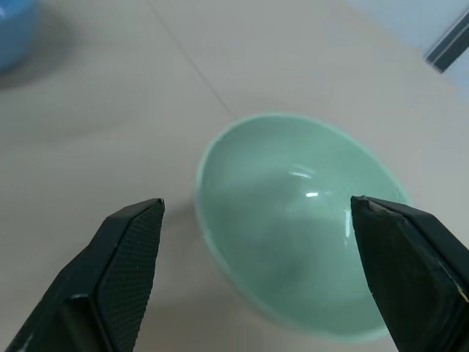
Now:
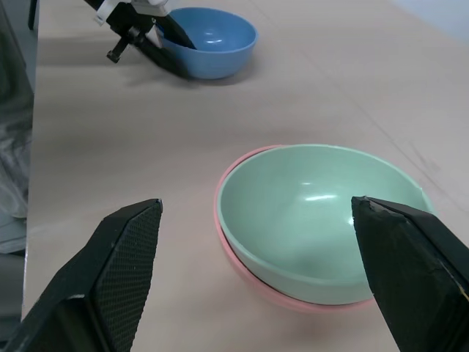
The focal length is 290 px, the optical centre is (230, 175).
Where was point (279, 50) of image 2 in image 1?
[126, 29]
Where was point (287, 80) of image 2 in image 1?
[129, 86]
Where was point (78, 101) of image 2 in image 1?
out of view
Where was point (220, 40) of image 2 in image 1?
[2, 7]
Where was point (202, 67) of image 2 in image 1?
out of view
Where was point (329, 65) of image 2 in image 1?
[206, 55]
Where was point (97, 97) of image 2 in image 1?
out of view
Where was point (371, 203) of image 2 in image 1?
on the gripper
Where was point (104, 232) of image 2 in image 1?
on the gripper
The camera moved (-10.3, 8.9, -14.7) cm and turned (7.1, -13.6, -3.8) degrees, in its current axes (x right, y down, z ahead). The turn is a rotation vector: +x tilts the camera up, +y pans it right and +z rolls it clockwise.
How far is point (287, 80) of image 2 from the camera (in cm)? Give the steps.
In image 1: (129, 86)
Lens distortion: small
Corrected for the turn = (129, 86) rotated by (-7.1, 13.6, 3.8) degrees = (208, 124)
Parallax in x = 208 − 287 = -79 px
Pixels from centre = 208 − 230 = -22 px
Depth = (focal length × move right − pixels from centre × move ahead) / parallax = (290 × (-10.3) − (-22) × (-14.7)) / (-79) = (-2987 − 323.4) / (-79) = -3310.4 / (-79) = 41.9 cm
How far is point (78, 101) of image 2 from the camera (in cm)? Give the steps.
In image 1: out of view, so can't triangulate
Estimated depth ≈ 33.2 cm
